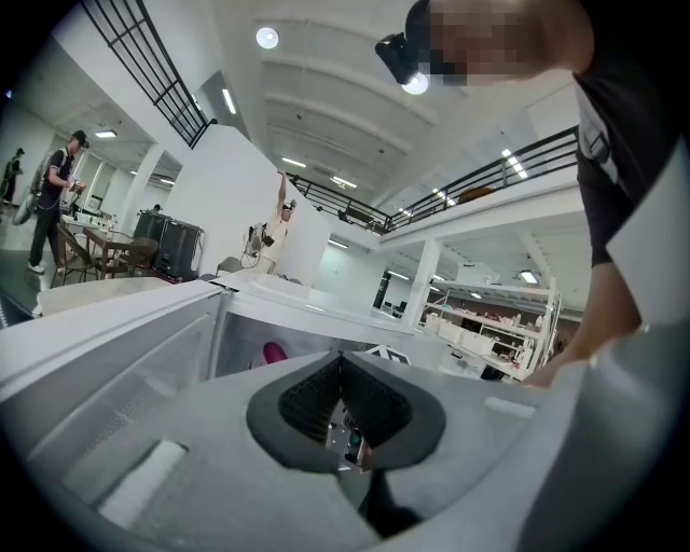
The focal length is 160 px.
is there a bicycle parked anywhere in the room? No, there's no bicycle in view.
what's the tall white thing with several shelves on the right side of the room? It's a white shelving rack with items stored on it.
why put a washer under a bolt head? A washer spreads the clamping load and protects the surface under the bolt head.
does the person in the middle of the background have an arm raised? Yes, that person is holding an arm straight up.
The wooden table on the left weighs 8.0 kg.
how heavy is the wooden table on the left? The wooden table weighs 8.0 kg.
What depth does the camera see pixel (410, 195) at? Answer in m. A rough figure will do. 5.1 m
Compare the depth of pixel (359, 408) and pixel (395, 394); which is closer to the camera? pixel (395, 394)
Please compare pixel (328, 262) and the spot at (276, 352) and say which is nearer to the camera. the spot at (276, 352)
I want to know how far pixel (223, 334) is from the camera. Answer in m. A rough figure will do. 0.2 m
